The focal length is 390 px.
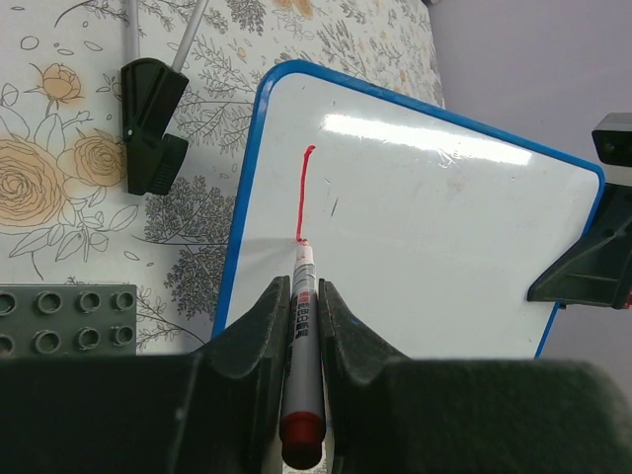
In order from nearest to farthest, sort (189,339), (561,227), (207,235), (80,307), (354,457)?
1. (354,457)
2. (80,307)
3. (189,339)
4. (207,235)
5. (561,227)

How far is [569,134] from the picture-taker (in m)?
0.68

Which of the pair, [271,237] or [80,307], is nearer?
[80,307]

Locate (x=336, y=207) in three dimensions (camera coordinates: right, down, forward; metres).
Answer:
(0.015, -0.018, 0.212)

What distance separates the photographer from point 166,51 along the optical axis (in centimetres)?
23.7

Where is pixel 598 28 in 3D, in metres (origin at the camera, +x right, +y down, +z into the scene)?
(0.486, -0.355, 0.641)

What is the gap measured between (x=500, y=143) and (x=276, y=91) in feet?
0.51

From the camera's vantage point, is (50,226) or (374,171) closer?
(50,226)

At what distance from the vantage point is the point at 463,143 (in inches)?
9.25

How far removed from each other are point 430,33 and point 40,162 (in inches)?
29.98

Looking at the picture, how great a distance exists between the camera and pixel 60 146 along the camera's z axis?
0.18m

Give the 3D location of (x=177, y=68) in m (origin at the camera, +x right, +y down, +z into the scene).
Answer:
(-0.065, -0.086, 0.192)

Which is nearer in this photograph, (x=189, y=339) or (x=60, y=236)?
(x=60, y=236)

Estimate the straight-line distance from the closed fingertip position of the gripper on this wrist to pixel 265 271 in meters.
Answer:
0.06

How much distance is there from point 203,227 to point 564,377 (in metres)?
0.23

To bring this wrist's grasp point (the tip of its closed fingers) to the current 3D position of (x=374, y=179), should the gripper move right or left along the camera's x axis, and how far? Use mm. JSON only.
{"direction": "right", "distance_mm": 38}

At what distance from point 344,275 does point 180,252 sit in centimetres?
9.7

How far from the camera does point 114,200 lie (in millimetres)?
198

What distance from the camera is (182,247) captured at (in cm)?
22.7

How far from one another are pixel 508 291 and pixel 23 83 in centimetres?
32.9

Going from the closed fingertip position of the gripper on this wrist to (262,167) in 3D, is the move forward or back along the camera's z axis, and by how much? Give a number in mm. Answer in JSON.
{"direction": "forward", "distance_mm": 39}

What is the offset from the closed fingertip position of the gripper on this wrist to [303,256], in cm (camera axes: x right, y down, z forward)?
(-0.1, -1.1, 3.2)

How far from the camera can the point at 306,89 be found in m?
0.18

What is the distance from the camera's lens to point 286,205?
0.20 metres

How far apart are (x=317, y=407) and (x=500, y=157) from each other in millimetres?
230

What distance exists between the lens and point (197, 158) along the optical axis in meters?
0.25

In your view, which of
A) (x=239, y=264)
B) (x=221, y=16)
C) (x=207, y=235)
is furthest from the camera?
(x=221, y=16)
